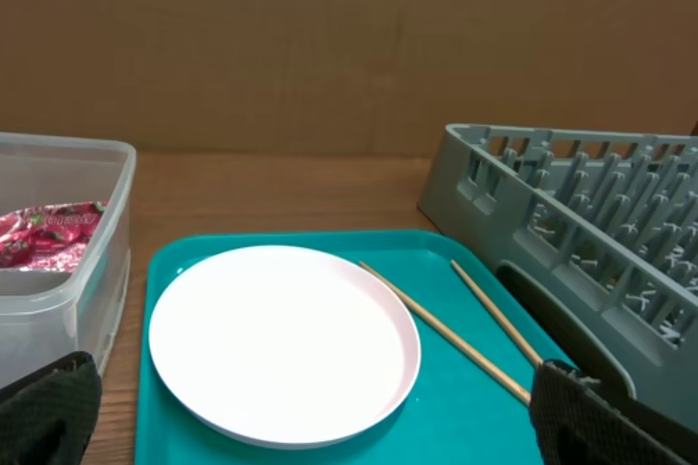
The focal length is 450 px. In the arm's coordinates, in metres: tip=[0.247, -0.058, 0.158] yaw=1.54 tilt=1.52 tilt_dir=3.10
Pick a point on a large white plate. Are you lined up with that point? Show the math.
Large white plate: pixel (286, 346)
Where the gripper would land if lowered vertically: below the picture
Error right in the picture ~ 0.004 m
Error up in the picture ~ 0.170 m
Picture right, in the arm's axes = (cos(yaw), sin(yaw)) = (cos(1.54), sin(1.54)) = (0.031, 1.000)
Picture up, in the arm's axes = (-sin(yaw), cos(yaw)) = (-1.000, 0.031)
Move = error right * picture right + error up * picture up = 0.004 * (0.031, 1.000) + 0.170 * (-1.000, 0.031) = (-0.170, 0.009) m
New position = tip + move = (0.247, -0.058) + (-0.170, 0.009) = (0.077, -0.049) m
Distance to move = sqrt((-0.170)**2 + 0.009**2) = 0.170 m
Lined up (within 0.02 m)? 0.170 >= 0.02, so no
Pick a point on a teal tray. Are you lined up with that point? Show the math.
Teal tray: pixel (460, 422)
Where the gripper would land if lowered vertically: below the picture
Error right in the picture ~ 0.120 m
Error up in the picture ~ 0.124 m
Picture right, in the arm's axes = (cos(yaw), sin(yaw)) = (cos(1.54), sin(1.54)) = (0.031, 1.000)
Picture up, in the arm's axes = (-sin(yaw), cos(yaw)) = (-1.000, 0.031)
Move = error right * picture right + error up * picture up = 0.120 * (0.031, 1.000) + 0.124 * (-1.000, 0.031) = (-0.120, 0.124) m
New position = tip + move = (0.247, -0.058) + (-0.120, 0.124) = (0.127, 0.066) m
Distance to move = sqrt((-0.120)**2 + 0.124**2) = 0.173 m
Lined up (within 0.02 m)? 0.173 >= 0.02, so no
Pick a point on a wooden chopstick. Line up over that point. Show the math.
Wooden chopstick: pixel (441, 328)
Where the gripper would land if lowered vertically: below the picture
Error right in the picture ~ 0.126 m
Error up in the picture ~ 0.205 m
Picture right, in the arm's axes = (cos(yaw), sin(yaw)) = (cos(1.54), sin(1.54)) = (0.031, 1.000)
Picture up, in the arm's axes = (-sin(yaw), cos(yaw)) = (-1.000, 0.031)
Move = error right * picture right + error up * picture up = 0.126 * (0.031, 1.000) + 0.205 * (-1.000, 0.031) = (-0.201, 0.132) m
New position = tip + move = (0.247, -0.058) + (-0.201, 0.132) = (0.046, 0.074) m
Distance to move = sqrt((-0.201)**2 + 0.132**2) = 0.240 m
Lined up before the move (within 0.02 m)? 0.240 >= 0.02, so no
